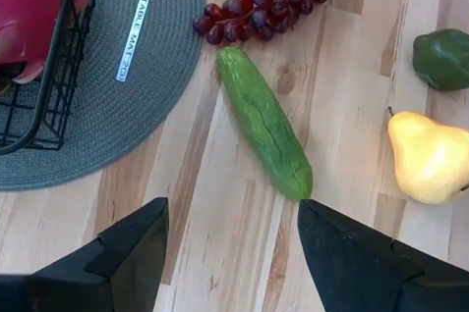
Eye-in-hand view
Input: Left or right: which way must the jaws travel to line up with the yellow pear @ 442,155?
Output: right
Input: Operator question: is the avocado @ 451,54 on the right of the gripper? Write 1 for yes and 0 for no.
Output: 1
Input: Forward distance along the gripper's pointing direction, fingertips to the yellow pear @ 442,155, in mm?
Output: 152 mm
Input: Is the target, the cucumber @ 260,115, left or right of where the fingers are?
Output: right
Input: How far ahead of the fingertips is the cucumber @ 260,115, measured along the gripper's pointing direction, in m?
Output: 0.183 m
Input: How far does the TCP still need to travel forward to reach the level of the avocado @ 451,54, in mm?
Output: 221 mm
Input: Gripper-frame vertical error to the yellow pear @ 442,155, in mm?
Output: 31 mm down
